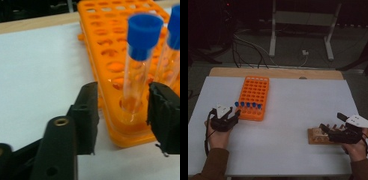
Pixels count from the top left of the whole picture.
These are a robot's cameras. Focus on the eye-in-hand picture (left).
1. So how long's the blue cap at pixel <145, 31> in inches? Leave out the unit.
0.8
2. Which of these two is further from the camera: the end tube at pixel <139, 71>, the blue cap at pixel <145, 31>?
end tube
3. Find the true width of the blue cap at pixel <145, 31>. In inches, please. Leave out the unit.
0.6
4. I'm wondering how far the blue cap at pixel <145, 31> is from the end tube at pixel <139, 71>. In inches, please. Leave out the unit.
1.0
